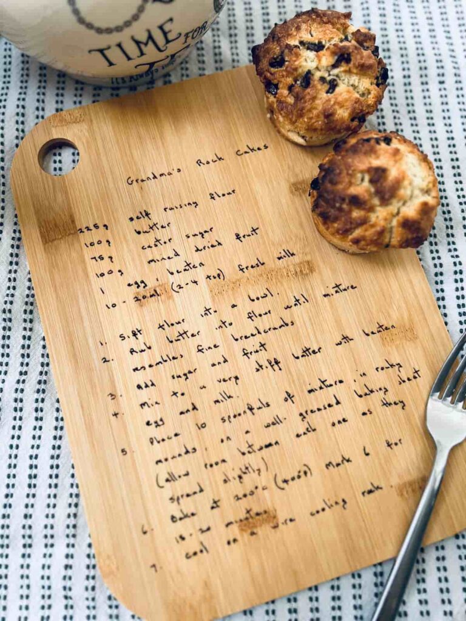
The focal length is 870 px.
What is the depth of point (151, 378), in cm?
49.1
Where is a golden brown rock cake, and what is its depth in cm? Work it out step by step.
Location: (319, 76)
Opposite edges: (315, 8), (324, 143)
Size in pixels = √((324 - 315)² + (143 - 8)²) = 135 px
Real size ≈ 7.6 cm
Depth = focal length · real size / size in pixels = 870 · 7.6 / 135 = 49.0 cm
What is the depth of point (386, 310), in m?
0.504
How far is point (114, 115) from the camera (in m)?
0.520
